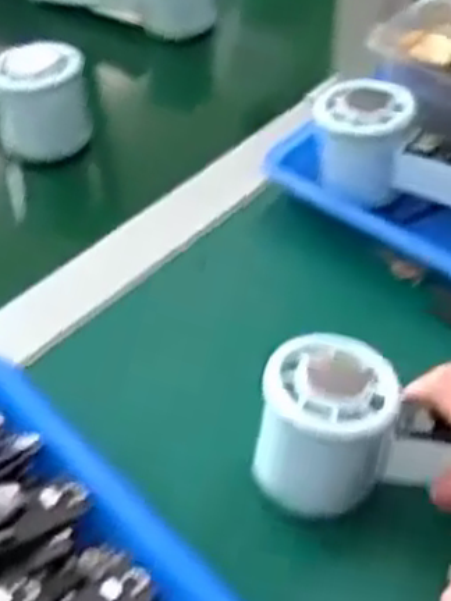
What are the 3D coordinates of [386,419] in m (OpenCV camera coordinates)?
(0.066, 0.048, 0.404)

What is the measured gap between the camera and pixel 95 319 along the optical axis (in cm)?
56.3

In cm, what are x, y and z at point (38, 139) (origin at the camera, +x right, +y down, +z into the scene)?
(-12.1, -10.4, 62.8)

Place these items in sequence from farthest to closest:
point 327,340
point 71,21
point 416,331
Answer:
point 71,21, point 416,331, point 327,340

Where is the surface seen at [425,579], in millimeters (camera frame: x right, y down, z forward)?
(87, 121, 436)

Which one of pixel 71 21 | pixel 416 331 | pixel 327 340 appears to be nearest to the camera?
pixel 327 340

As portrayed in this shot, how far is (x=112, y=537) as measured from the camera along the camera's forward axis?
42.4 cm

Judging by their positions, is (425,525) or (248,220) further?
(248,220)

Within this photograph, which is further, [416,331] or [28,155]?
[28,155]

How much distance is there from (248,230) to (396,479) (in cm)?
18.5

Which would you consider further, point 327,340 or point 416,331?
point 416,331

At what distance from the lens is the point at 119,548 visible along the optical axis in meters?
0.420

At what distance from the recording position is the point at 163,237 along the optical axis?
58.6 centimetres

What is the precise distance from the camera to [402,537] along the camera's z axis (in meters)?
0.440

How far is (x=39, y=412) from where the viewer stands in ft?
1.515

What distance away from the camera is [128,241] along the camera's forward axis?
1.899ft

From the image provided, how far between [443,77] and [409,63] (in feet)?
0.072

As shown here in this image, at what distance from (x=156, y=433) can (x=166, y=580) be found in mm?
144

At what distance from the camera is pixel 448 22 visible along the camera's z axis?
636 mm

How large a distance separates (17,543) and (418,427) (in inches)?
6.89

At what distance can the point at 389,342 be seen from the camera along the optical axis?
1.750ft

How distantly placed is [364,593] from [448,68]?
1.010 ft

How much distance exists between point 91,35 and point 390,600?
0.514 meters
